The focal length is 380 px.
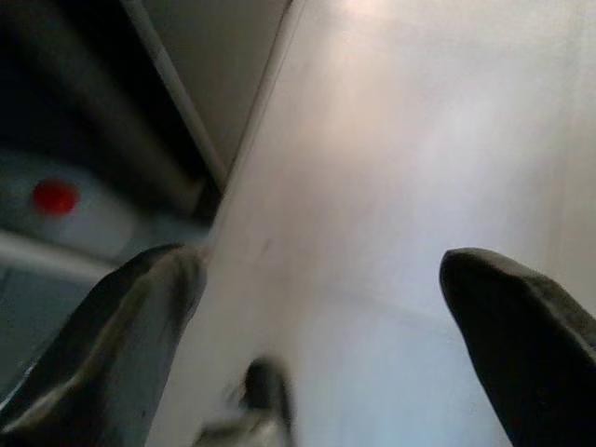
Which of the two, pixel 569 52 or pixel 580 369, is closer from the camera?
pixel 580 369

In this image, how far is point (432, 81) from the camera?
75.4cm

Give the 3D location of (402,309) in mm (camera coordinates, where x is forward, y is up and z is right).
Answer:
(624, -148, 175)

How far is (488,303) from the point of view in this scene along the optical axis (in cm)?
8.1

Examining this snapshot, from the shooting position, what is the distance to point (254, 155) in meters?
0.706

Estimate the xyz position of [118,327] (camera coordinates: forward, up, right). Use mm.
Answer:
(62, -18, -29)

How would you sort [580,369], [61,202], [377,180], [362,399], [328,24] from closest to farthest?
1. [580,369]
2. [61,202]
3. [362,399]
4. [377,180]
5. [328,24]

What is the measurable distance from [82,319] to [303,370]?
1.945ft

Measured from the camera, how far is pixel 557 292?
0.069 meters

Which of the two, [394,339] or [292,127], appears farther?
[292,127]

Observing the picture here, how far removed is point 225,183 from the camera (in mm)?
674

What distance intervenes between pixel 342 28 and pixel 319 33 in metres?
0.049

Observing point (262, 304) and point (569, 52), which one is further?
point (569, 52)

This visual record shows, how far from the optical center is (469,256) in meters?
0.090

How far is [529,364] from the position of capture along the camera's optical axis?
0.069m

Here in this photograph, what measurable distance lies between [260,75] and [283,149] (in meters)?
0.157

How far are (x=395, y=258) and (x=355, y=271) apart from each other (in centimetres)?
7.3

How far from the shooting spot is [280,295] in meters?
0.640

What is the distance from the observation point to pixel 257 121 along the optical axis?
0.723 m

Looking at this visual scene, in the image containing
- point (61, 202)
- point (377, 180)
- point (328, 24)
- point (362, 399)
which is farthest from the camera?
point (328, 24)

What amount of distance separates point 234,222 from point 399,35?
52.0 centimetres

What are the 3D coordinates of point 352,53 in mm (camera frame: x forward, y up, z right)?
(774, 343, 114)

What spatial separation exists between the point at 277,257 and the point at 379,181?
23.1 cm
